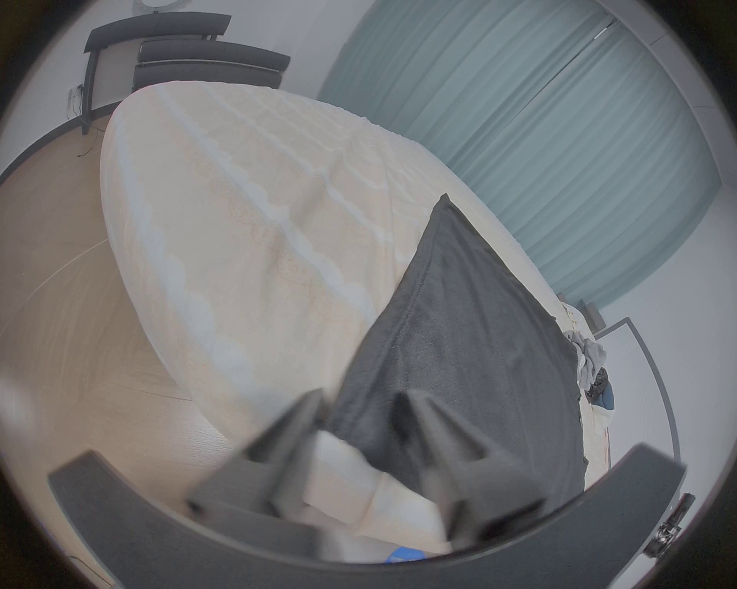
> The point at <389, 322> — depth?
roughly 12.8 centimetres
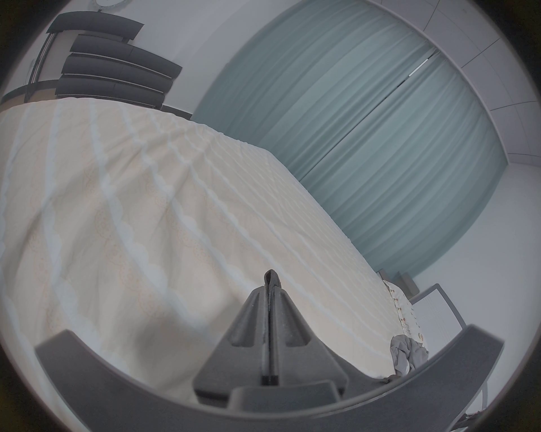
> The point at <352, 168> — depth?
roughly 113.9 centimetres
